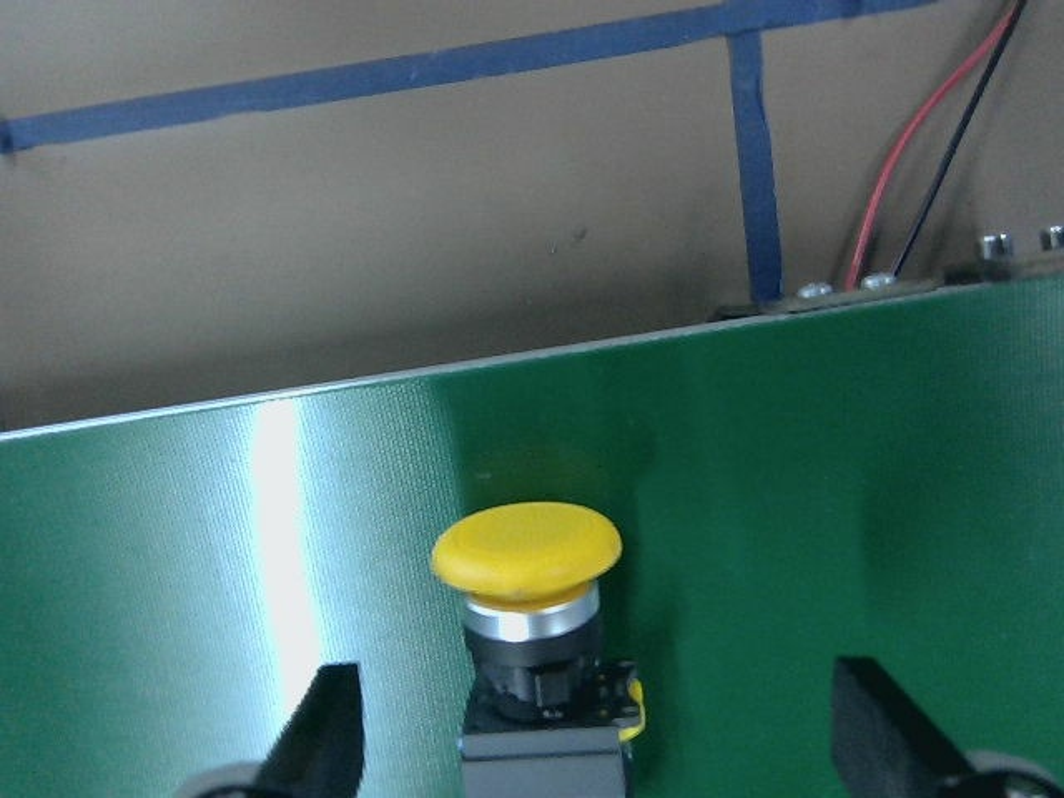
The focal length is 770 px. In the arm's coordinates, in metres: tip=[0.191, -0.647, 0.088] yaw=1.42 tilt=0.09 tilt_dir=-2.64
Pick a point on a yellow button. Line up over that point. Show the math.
Yellow button: pixel (527, 574)
Where the gripper would land: (592, 672)
Offset right in the image ≈ -0.013 m
Offset up in the image ≈ 0.023 m
Image right, in the arm's axes = (cos(yaw), sin(yaw)) = (cos(1.42), sin(1.42)) = (0.150, 0.989)
Image up, in the arm's axes = (-sin(yaw), cos(yaw)) = (-0.989, 0.150)
Move = offset right × image right + offset up × image up = -0.013 × (0.150, 0.989) + 0.023 × (-0.989, 0.150) = (-0.025, -0.009) m
Goal = tip + move = (0.191, -0.647) + (-0.025, -0.009) = (0.166, -0.656) m
Distance to move = √((-0.025)² + (-0.009)²) = 0.027 m
Lined up before moving (within 0.02 m)? 0.027 ≥ 0.02, so no
